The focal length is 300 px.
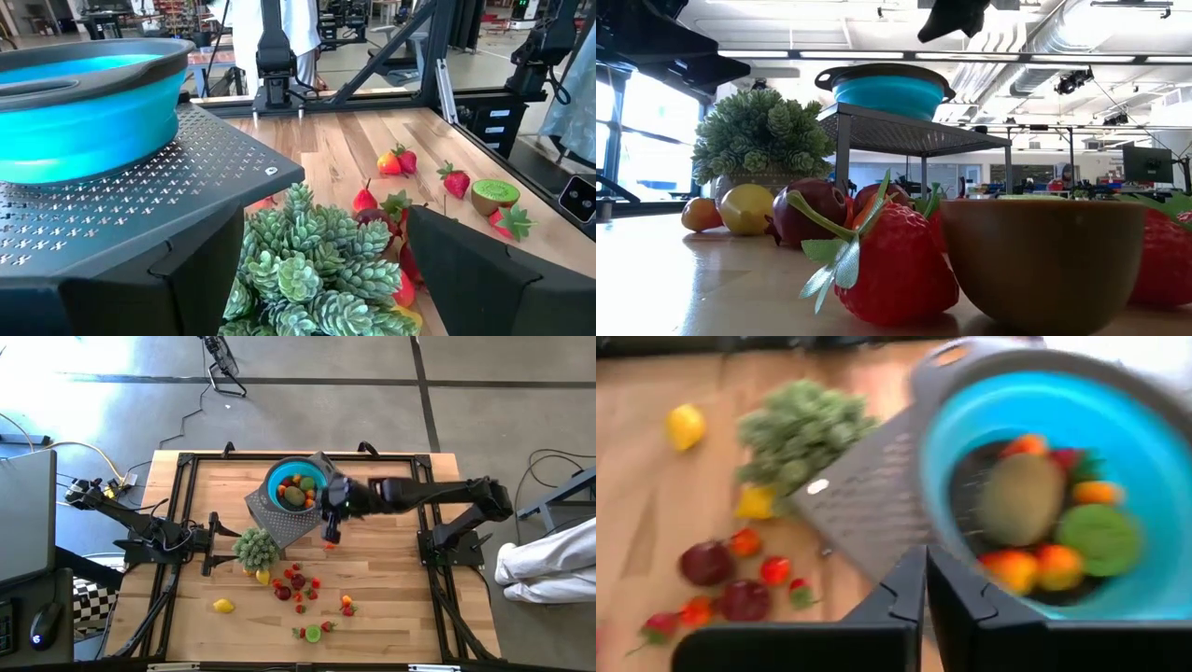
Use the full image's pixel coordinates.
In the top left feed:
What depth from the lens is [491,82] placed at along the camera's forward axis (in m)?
3.104

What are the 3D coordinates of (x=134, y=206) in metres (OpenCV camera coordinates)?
(-0.110, 0.024, 0.201)

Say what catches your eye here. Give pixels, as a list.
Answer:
- blue bowl (84,104)

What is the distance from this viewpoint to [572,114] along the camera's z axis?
7.140ft

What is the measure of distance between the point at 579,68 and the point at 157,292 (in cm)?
290.0

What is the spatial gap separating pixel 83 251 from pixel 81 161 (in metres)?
0.075

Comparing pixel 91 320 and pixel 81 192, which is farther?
pixel 81 192

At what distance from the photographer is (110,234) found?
0.580 feet

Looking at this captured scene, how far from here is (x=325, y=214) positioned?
0.189m

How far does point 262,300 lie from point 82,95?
0.465ft

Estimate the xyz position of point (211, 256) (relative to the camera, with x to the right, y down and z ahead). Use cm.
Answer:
(-2.2, 2.2, 7.6)

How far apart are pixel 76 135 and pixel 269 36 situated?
0.525m

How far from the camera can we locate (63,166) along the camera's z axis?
20.6cm

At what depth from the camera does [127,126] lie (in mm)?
211

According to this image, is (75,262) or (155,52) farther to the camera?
(155,52)

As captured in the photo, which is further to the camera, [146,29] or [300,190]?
[146,29]

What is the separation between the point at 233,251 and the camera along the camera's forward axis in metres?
0.093

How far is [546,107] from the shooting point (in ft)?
8.191
